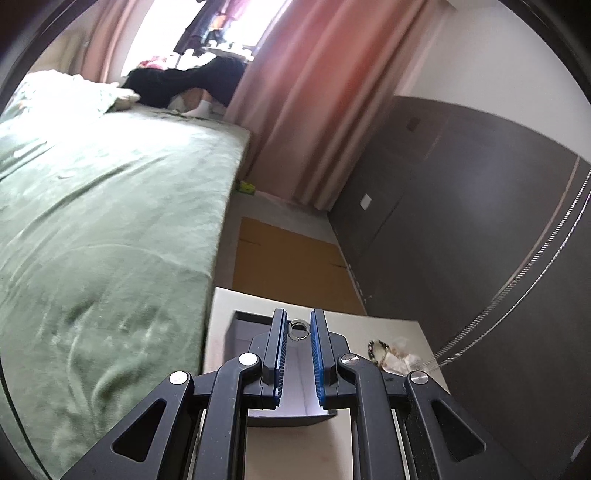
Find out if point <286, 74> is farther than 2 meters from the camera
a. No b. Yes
a
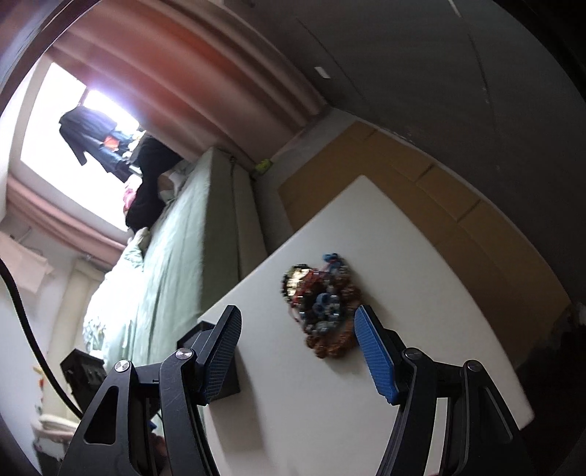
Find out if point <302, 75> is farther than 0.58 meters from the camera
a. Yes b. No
a
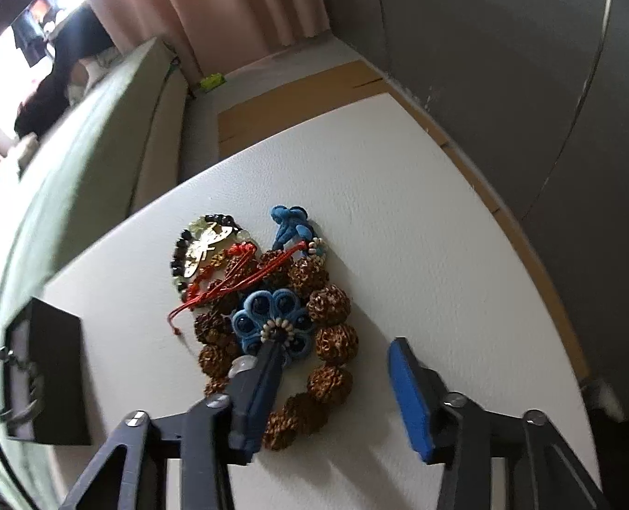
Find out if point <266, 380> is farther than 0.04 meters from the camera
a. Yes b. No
a
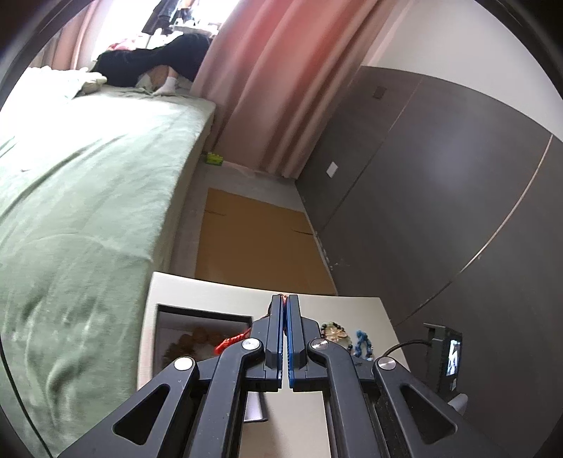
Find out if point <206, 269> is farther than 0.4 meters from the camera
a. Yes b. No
a
